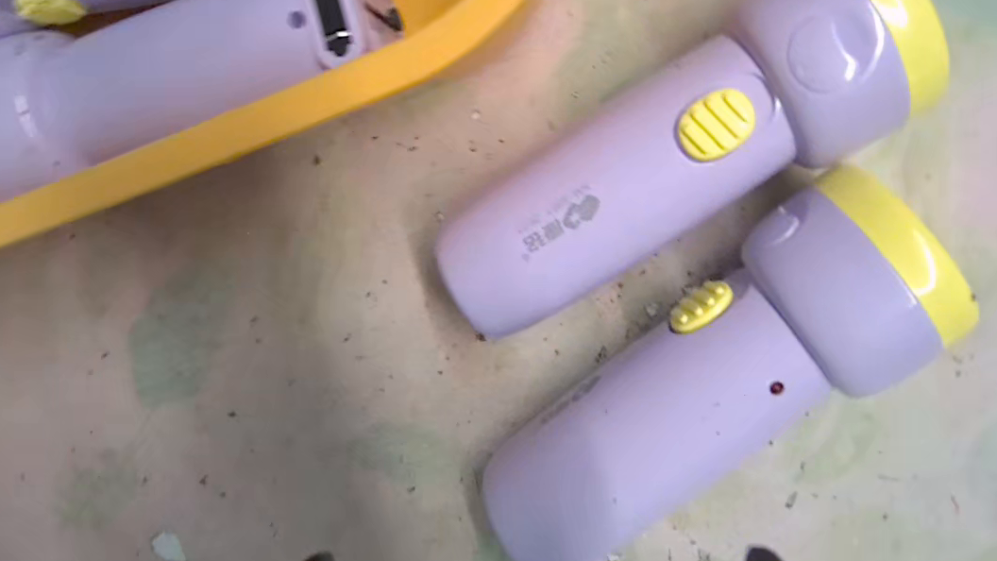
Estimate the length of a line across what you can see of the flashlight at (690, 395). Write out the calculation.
True size ~ 11.9 cm
Endpoints: (495, 530), (929, 233)
Size in the image = sqrt((929 - 495)**2 + (530 - 233)**2) = 526 px
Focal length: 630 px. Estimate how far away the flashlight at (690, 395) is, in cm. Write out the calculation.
Depth = focal length * true size / size in the image = 630 * 11.9 / 526 = 14.3 cm
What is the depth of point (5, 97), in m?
0.15
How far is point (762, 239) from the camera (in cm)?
14.7
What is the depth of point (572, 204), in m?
0.14
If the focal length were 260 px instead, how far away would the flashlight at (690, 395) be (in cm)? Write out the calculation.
Depth = focal length * true size / size in the image = 260 * 11.9 / 526 = 5.9 cm
